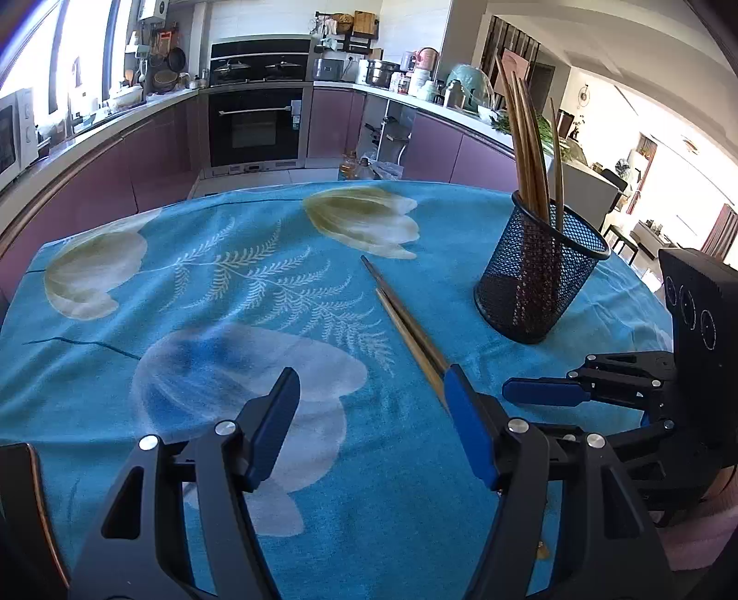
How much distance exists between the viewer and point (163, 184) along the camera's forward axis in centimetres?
106.7

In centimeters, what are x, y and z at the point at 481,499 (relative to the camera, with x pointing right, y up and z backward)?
(6.0, -11.1, -11.9)

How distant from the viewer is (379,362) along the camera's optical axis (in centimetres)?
17.8

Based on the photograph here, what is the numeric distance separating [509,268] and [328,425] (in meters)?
0.166

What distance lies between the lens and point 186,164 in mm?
1522

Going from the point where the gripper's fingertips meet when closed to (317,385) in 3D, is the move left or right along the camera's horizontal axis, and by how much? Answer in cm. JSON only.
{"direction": "left", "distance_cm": 3.2}

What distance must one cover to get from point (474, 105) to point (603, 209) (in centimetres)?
100.5

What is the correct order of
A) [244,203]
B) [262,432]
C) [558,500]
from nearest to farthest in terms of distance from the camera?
[262,432]
[558,500]
[244,203]

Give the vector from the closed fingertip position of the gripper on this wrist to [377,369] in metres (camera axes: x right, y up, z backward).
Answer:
(0.004, -0.010, -0.043)

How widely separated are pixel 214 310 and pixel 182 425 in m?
0.086

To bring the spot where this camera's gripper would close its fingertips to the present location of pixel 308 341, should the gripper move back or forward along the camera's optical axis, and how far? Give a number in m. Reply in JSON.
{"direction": "forward", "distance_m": 0.049}

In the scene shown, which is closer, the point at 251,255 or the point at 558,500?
the point at 558,500

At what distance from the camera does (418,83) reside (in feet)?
4.628

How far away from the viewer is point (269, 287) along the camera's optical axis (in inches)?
8.04

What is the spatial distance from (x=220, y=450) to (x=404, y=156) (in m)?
1.646

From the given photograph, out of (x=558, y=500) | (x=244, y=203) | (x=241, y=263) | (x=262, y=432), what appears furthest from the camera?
(x=244, y=203)

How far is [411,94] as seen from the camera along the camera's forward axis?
4.892 feet

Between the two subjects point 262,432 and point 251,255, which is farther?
point 251,255

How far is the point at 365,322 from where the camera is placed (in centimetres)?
19.9

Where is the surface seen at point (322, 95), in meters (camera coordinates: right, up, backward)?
(-0.393, 1.614, -1.821)

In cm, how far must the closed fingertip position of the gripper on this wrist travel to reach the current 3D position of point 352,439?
4.3

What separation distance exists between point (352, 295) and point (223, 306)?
9.7 cm

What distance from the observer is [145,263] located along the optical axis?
19.4cm

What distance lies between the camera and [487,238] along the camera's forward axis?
1.049ft

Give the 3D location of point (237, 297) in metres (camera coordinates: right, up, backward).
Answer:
(-0.099, 0.000, -0.193)

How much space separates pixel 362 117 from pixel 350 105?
0.224 meters

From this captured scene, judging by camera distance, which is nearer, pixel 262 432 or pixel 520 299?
pixel 262 432
